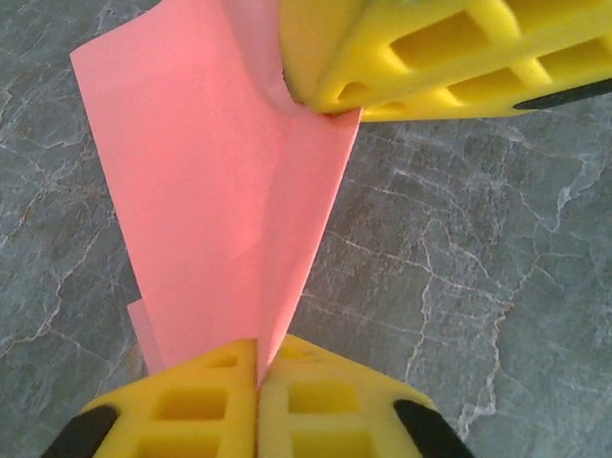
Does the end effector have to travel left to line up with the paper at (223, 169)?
Yes.
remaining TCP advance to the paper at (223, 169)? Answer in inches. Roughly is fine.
2 in.
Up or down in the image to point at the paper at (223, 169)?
Up.
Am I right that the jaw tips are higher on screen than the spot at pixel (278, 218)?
No.
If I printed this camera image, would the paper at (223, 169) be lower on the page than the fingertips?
No.
